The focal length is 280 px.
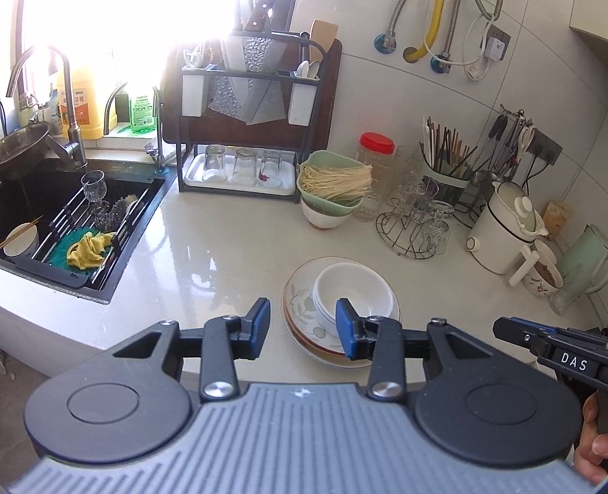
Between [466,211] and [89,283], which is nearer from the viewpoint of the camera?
[89,283]

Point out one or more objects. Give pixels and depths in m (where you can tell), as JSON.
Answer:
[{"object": "chopstick holder", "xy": [448, 167], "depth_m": 0.685}, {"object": "white electric pot", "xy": [509, 228], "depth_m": 0.557}, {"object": "wire glass rack", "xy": [414, 224]}, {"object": "sink", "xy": [57, 224]}]

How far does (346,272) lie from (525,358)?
483mm

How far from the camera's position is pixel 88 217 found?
0.604 metres

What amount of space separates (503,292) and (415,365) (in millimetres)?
385

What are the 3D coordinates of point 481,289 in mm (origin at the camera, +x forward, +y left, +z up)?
(586, -432, -124)

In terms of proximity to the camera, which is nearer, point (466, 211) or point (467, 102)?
point (467, 102)

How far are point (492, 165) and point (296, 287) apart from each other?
715 millimetres

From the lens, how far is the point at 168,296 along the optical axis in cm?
42.5

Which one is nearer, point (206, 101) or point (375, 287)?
point (375, 287)

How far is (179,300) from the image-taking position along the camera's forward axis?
0.424m

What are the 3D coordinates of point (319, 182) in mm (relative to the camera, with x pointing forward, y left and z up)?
(563, -31, 112)

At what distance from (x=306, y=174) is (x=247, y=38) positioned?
0.987ft

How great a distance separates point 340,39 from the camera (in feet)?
1.823

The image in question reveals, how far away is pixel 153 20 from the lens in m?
0.551

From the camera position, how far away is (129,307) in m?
0.390

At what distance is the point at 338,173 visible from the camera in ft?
1.834

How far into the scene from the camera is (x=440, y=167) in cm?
69.0
